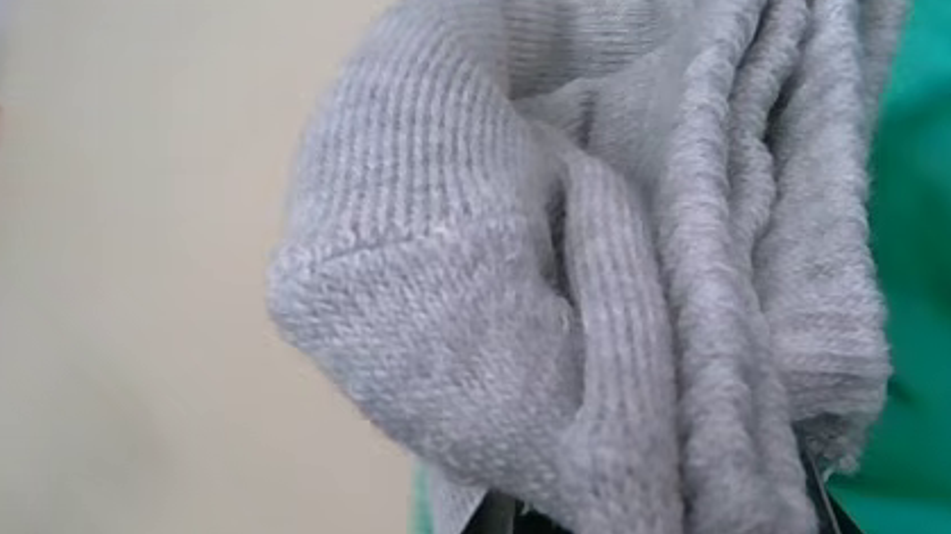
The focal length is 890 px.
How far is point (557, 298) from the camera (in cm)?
6.8
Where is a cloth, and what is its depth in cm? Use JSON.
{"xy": [575, 257], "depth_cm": 7.0}
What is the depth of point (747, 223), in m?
0.079
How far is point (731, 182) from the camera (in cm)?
8.3
